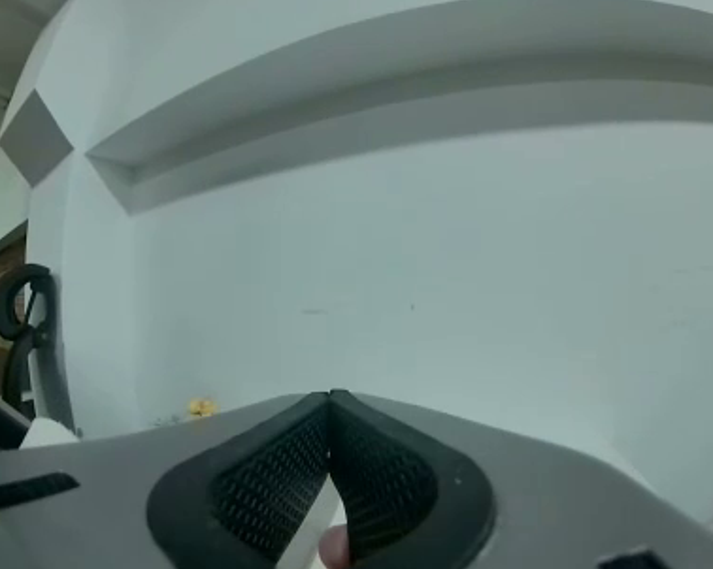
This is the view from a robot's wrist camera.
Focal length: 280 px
| distance camera to the point at (283, 432) (millimetres) | 83 |
| the point at (536, 179) depth (millimetres) | 416 |
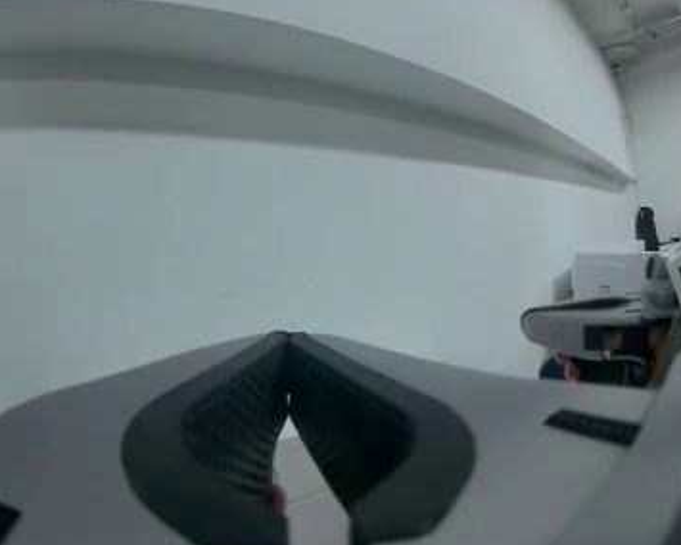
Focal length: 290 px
| distance camera to the point at (463, 2) (millimetres) | 576 |
| the point at (102, 98) depth (millimetres) | 315 |
